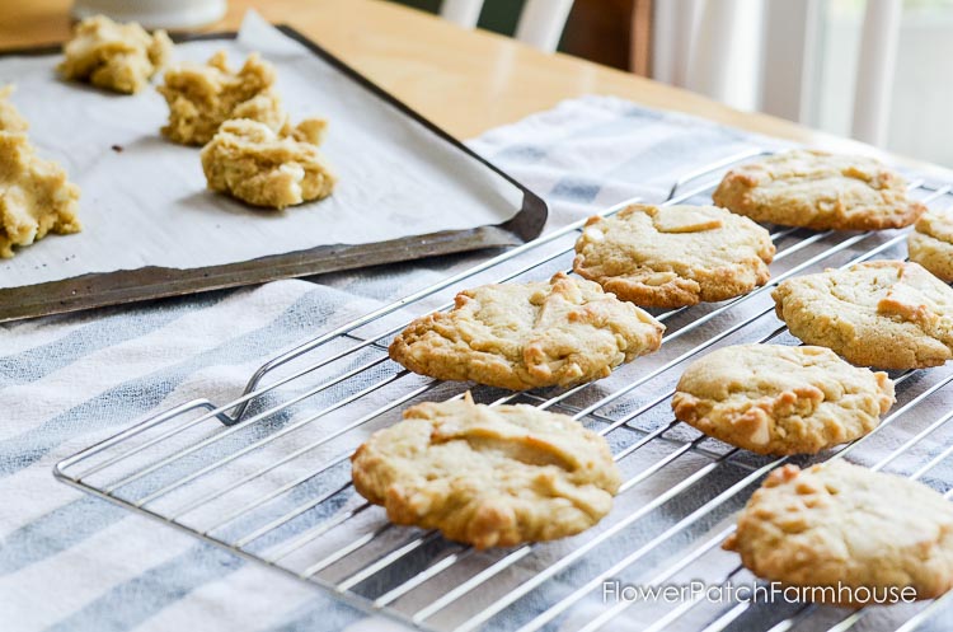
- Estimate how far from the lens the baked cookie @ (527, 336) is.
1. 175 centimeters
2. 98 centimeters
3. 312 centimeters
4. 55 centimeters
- 4.
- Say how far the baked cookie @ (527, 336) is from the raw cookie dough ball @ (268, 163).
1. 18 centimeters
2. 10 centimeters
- 1.
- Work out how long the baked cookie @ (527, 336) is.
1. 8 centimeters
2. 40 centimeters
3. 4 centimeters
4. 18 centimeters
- 1.
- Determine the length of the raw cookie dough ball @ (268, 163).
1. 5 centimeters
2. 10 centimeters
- 1.
